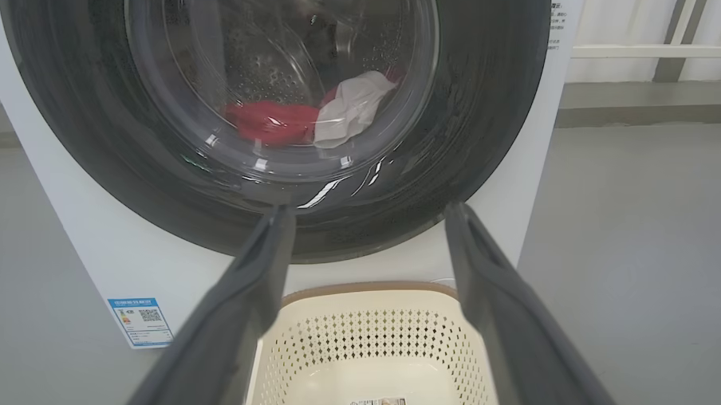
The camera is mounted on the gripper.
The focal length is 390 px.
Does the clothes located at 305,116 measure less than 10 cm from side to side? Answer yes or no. yes
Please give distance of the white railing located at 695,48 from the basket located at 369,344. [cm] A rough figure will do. 145 cm
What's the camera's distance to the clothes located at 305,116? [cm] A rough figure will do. 51 cm
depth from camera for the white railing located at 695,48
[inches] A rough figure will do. 49 in
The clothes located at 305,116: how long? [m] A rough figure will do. 0.11 m
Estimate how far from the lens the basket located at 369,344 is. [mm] 585 mm
